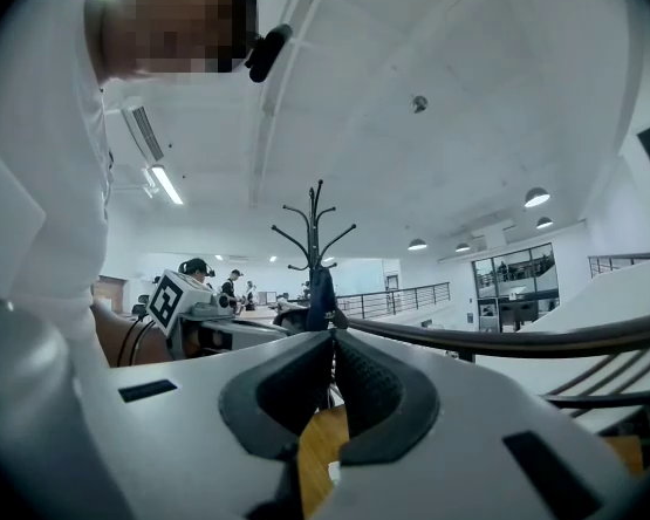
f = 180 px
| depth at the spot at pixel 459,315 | 546.1 cm. |
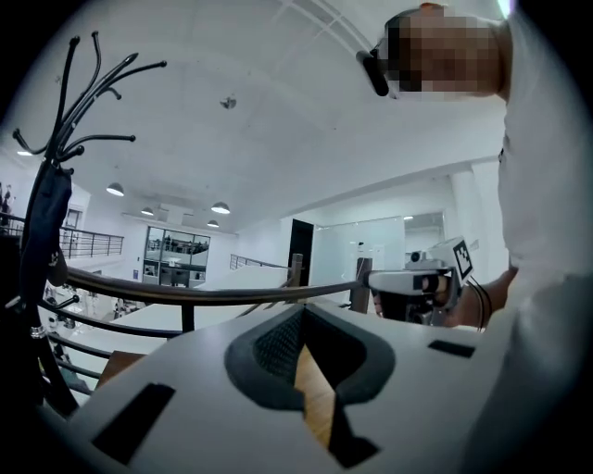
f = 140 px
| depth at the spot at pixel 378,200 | 339.8 cm. |
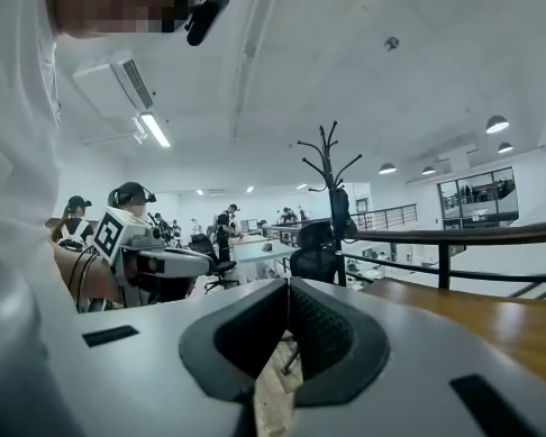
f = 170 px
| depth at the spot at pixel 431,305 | 53.9 cm. |
